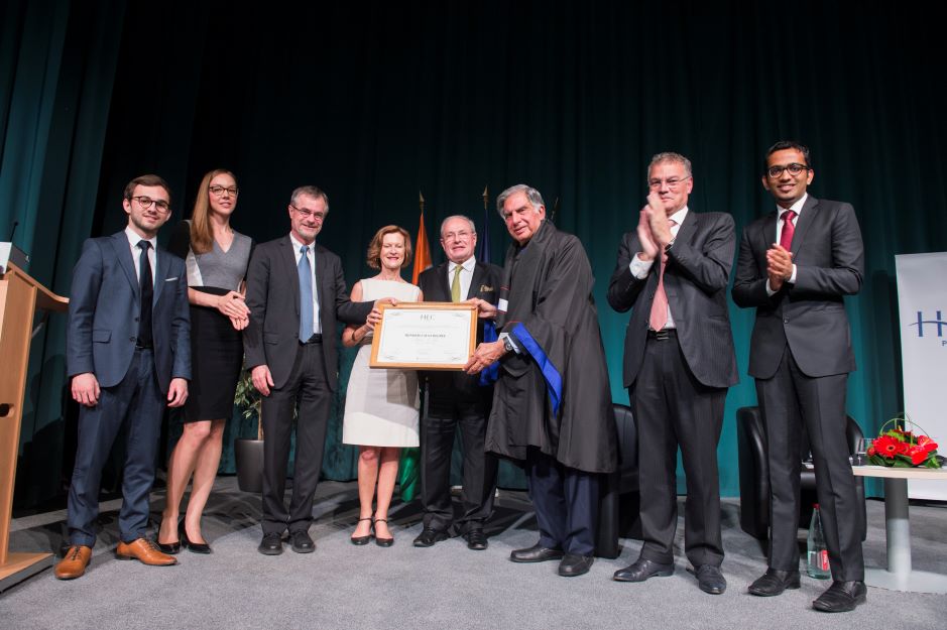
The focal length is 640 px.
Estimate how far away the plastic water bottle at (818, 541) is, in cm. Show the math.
Endpoints: (814, 504), (820, 579)
True size: about 30.7 cm
Size in the image = sqrt((820 - 814)^2 + (579 - 504)^2) = 75 px
Distance from the camera = focal length * true size / size in the image = 640 * 30.7 / 75 = 262.0 cm
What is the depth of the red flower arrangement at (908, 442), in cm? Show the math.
Endpoints: (867, 444), (938, 444)
True size: about 27.5 cm
Size in the image = 938 - 867 = 71 px
Distance from the camera = focal length * true size / size in the image = 640 * 27.5 / 71 = 247.9 cm
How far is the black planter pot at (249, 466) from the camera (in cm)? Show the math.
Endpoints: (249, 439), (249, 493)
True size: about 39.4 cm
Size in the image = 493 - 439 = 54 px
Distance from the camera = focal length * true size / size in the image = 640 * 39.4 / 54 = 467.0 cm
